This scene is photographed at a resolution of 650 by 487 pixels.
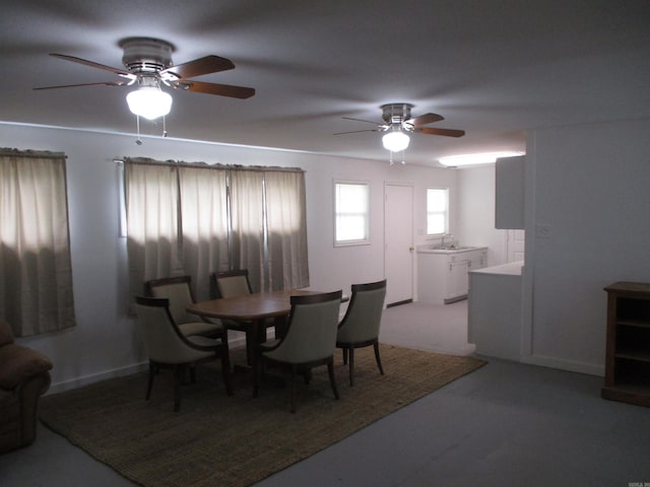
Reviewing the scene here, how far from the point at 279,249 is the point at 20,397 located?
315 centimetres

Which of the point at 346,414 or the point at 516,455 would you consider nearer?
the point at 516,455

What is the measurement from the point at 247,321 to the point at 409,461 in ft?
5.61

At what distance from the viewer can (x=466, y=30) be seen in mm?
2057

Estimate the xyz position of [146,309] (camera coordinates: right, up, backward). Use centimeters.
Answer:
(-135, -51, -369)

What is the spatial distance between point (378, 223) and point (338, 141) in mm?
2425

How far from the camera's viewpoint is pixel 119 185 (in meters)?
4.55

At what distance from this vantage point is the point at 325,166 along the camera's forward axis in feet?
21.4

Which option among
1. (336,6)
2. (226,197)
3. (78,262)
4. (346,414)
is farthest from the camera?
(226,197)

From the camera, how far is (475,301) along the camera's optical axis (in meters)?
5.10

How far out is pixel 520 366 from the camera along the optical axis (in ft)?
15.4

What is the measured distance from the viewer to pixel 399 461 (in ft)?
9.57

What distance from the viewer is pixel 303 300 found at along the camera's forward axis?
355 cm

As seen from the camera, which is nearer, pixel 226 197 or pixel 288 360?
pixel 288 360

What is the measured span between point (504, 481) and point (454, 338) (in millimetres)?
3168

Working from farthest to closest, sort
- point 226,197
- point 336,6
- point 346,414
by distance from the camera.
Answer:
point 226,197 > point 346,414 > point 336,6

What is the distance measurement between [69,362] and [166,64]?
10.4 ft

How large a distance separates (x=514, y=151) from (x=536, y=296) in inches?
95.3

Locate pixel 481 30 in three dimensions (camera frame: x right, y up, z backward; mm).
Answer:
(663, 899, -2055)

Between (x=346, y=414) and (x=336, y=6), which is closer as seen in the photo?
(x=336, y=6)

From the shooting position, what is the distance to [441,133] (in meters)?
3.77

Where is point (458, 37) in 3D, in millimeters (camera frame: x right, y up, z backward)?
(584, 904, -2127)

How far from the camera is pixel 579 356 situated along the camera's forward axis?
448 cm
